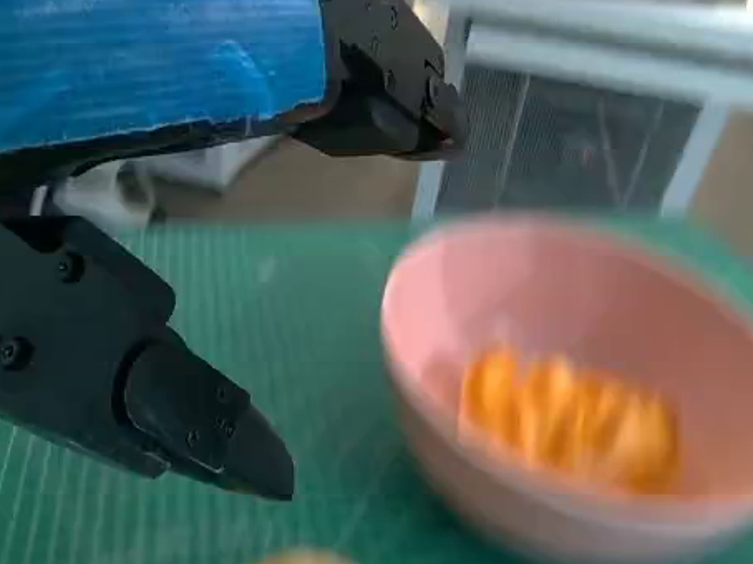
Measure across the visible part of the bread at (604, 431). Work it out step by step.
Actual size ≈ 11.4 cm
Opposite edges: (462, 384), (684, 458)
Apparent size = √((684 - 462)² + (458 - 384)²) = 234 px
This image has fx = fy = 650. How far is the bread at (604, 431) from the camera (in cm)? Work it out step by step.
Depth = focal length · actual size / apparent size = 650 · 11.4 / 234 = 31.7 cm
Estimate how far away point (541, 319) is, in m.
0.39
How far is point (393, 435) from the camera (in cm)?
35.6
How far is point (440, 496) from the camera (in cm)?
32.7
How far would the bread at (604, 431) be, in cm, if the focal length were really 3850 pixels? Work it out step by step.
Depth = focal length · actual size / apparent size = 3850 · 11.4 / 234 = 187.6 cm
